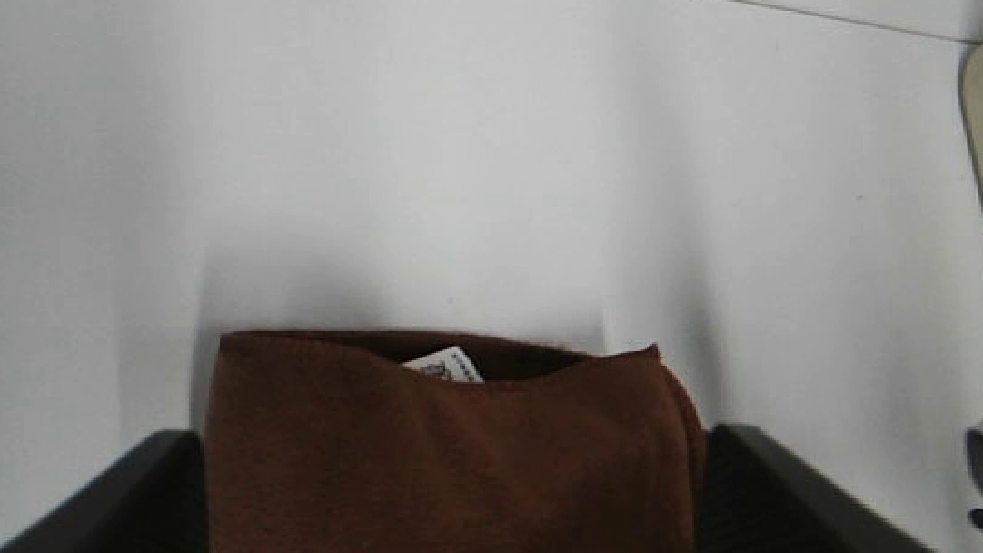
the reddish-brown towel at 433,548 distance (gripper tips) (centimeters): 12
